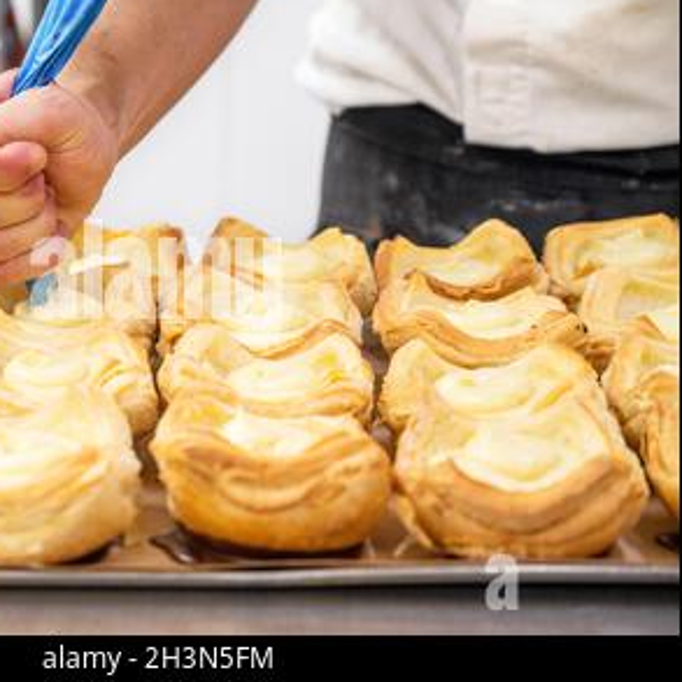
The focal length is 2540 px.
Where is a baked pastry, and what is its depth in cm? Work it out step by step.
Location: (517, 480)
Edge pixels: (396, 476), (645, 485)
Size in pixels = sqrt((645 - 396)^2 + (485 - 476)^2) = 249 px
True size: about 11.0 cm
Depth = focal length * true size / size in pixels = 2540 * 11.0 / 249 = 112.2 cm
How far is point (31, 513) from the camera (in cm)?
110.8
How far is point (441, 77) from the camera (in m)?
1.69
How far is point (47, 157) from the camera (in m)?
1.40
